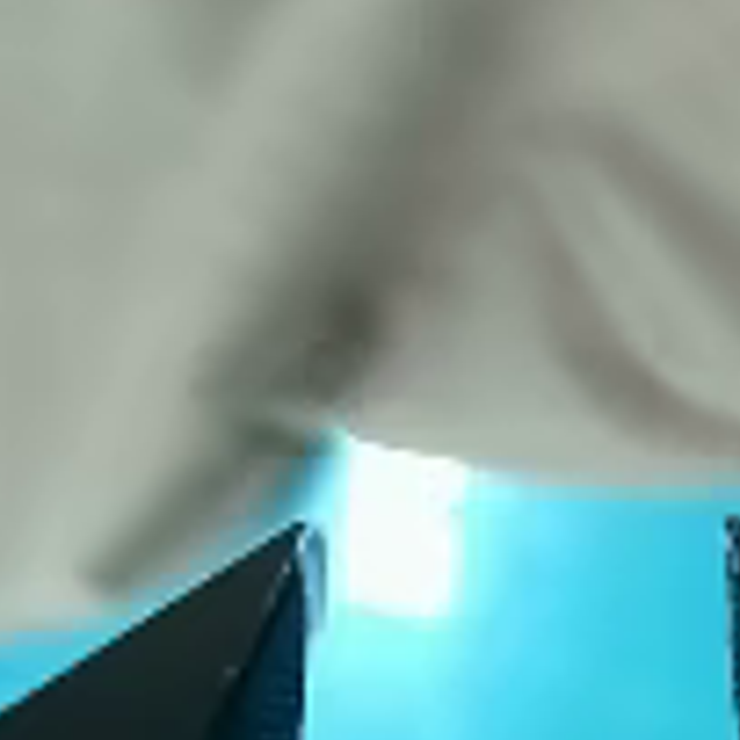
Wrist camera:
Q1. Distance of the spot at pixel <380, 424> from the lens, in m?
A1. Around 0.348 m.

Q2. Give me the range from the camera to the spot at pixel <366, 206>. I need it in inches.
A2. Depth: 13.2 in.

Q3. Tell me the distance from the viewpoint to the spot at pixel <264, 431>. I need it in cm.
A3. About 35.6 cm.

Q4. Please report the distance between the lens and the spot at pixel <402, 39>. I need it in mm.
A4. Close to 328 mm.

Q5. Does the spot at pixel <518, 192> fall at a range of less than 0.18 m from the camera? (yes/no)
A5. no

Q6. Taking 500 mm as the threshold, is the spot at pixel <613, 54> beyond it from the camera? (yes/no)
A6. no

